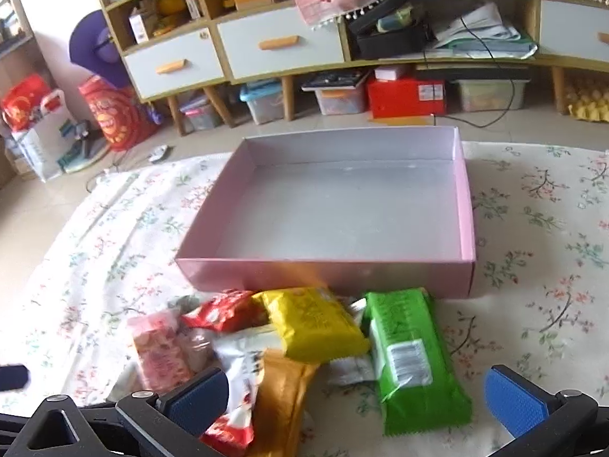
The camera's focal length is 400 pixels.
### What does the green packet at column 423, row 395 measure across?
1.9 inches

### How far away does the shallow pink box sit from the point where this was shot?
15.3 inches

### At what distance from the camera does the green packet at column 423, row 395 appear?
8.7 inches

